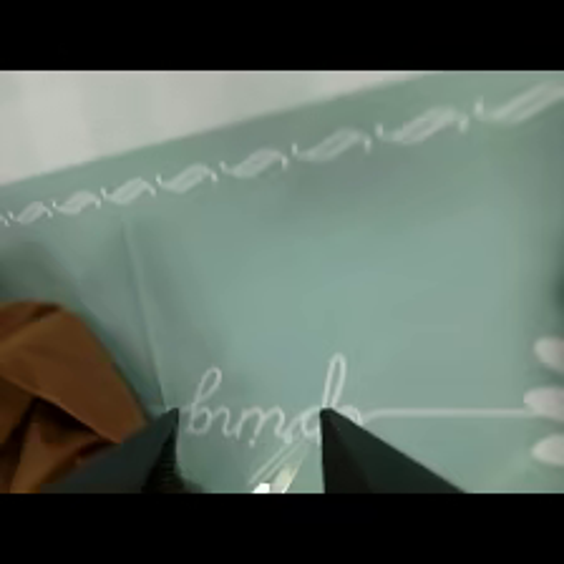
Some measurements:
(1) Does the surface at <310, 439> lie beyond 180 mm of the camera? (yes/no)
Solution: Yes.
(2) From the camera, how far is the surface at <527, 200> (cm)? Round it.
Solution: Approx. 21 cm.
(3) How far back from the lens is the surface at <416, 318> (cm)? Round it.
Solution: Approx. 24 cm.
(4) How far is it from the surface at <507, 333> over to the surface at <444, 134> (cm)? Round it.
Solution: Approx. 8 cm.
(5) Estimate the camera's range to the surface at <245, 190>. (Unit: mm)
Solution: Approx. 262 mm.
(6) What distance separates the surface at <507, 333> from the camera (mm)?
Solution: Approx. 224 mm.
